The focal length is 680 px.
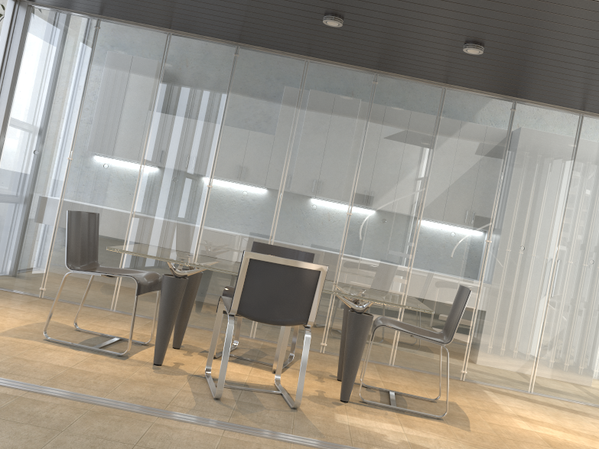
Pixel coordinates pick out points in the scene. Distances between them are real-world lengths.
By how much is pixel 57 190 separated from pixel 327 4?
3.21 metres

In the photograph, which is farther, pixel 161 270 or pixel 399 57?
pixel 161 270

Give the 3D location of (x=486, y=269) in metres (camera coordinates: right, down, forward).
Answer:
(1.75, 0.42, 6.31)

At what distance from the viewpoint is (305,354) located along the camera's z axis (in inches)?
168

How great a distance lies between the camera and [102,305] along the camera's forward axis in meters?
6.43

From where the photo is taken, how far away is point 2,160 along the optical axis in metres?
6.46

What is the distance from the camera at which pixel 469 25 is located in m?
4.57

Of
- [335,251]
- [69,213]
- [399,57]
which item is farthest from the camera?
[335,251]

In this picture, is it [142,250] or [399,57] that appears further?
[399,57]

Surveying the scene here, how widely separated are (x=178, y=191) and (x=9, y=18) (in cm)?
225

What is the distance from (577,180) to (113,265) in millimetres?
4443

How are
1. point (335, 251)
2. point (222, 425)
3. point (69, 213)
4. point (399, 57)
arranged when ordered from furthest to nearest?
point (335, 251) > point (399, 57) > point (69, 213) > point (222, 425)

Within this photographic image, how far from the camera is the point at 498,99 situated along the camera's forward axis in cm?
632

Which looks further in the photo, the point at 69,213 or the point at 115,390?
the point at 69,213

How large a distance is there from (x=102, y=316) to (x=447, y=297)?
315 centimetres

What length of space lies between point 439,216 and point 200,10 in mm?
2832

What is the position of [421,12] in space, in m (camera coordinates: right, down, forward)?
(0.82, -1.43, 4.51)

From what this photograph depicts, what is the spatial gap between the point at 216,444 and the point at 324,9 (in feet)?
10.1

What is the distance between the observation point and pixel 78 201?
21.0 feet

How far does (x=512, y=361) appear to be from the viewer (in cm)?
633

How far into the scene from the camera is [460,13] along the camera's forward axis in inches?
172

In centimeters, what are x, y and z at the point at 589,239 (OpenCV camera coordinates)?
(273, 14, 632)

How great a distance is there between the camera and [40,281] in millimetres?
6396
